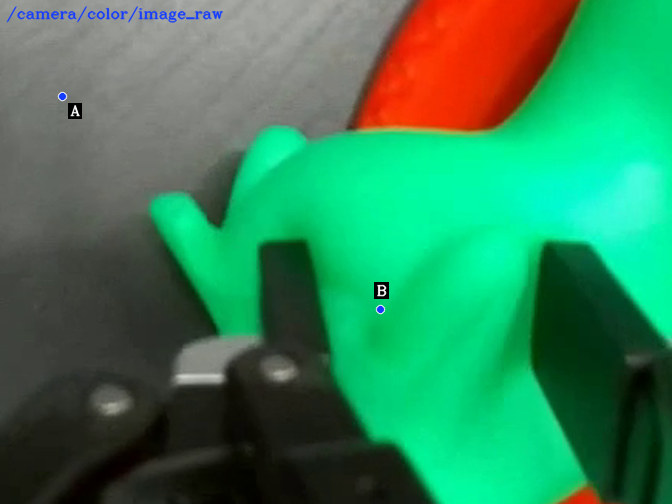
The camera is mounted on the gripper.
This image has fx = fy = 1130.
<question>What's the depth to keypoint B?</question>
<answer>The scene depth at keypoint B is 17.4 centimetres.</answer>
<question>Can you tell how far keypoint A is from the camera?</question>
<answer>The image puts keypoint A at a depth of 21.0 centimetres.</answer>
